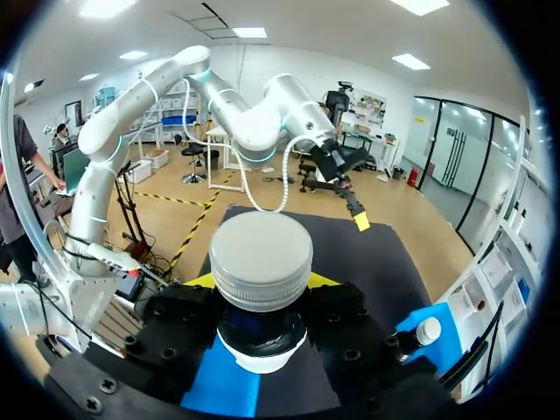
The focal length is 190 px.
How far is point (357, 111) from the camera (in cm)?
361.3
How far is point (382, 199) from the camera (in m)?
2.653
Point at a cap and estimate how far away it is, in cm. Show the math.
Position in the image: (261, 249)
Opposite edges: (209, 256), (310, 266)
Apparent size = sqrt((310 - 209)**2 + (266 - 256)**2) = 101 px
Actual size ~ 4.2 cm
Distance = focal length * actual size / apparent size = 190 * 4.2 / 101 = 7.9 cm
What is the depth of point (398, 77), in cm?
291.7
